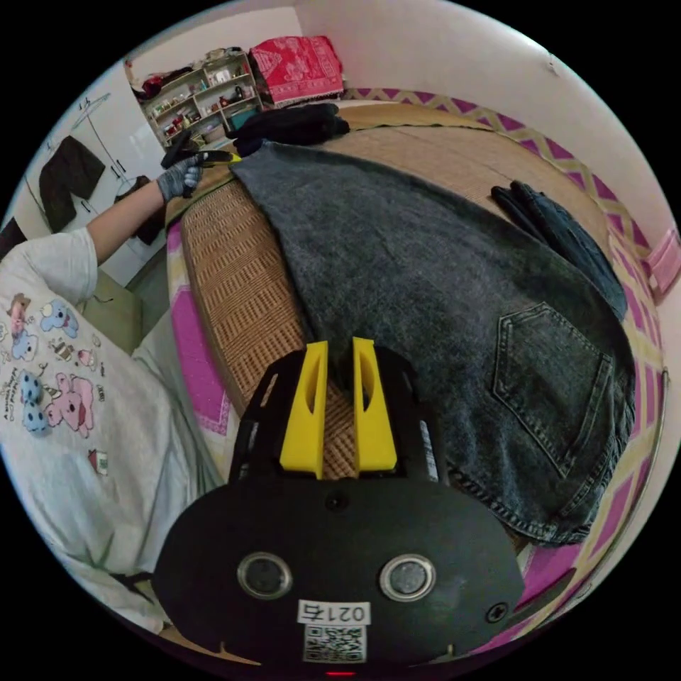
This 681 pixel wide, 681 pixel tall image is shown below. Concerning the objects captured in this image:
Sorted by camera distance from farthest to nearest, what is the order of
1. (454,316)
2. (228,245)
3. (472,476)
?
(228,245), (454,316), (472,476)

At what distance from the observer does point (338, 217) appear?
0.269 meters

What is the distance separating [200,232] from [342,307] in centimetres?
39.3

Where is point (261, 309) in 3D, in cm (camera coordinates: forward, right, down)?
(23.5, -10.0, -4.5)

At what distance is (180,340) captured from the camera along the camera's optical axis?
0.791ft

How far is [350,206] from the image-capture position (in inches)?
10.93

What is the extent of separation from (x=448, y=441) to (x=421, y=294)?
15.1 centimetres

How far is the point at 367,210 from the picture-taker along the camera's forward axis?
0.886 ft

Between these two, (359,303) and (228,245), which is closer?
(359,303)

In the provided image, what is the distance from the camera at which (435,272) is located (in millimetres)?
216

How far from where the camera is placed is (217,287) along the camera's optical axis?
0.260 m

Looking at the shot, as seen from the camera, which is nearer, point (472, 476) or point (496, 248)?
point (472, 476)

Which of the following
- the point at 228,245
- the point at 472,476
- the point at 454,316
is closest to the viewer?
the point at 472,476

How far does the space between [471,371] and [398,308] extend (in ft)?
0.319

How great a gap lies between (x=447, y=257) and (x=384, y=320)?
0.132m

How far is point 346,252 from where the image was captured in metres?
0.238

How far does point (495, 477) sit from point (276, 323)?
27.4 centimetres

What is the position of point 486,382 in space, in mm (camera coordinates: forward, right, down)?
(164, 140, 36)

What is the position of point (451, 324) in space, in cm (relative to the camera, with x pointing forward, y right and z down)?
(18.9, 11.3, -2.2)

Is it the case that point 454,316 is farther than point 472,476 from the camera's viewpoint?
Yes

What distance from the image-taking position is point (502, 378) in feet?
0.526

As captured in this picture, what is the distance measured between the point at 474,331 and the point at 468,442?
0.111 metres

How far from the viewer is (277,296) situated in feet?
0.786
